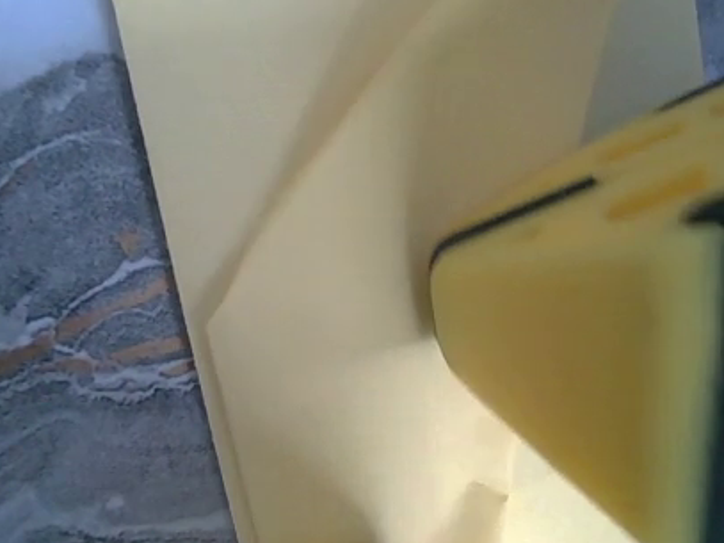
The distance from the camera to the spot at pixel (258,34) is 8.1 centimeters.
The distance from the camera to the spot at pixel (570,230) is 6.9 centimeters.
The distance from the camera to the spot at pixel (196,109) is 7.8 centimeters.
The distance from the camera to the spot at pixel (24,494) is 7.0 centimeters.
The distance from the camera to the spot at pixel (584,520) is 11.2 centimeters.
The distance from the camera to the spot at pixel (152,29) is 7.5 centimeters.
